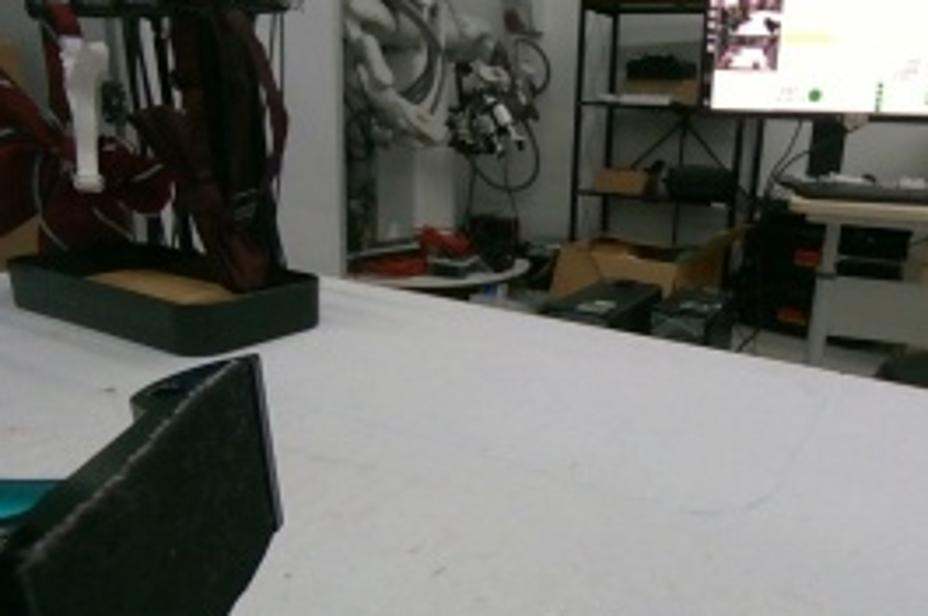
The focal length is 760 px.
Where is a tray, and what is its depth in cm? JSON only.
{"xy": [162, 309], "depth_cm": 40.5}
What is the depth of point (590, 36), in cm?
324.5
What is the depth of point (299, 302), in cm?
45.3
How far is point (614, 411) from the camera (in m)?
0.362
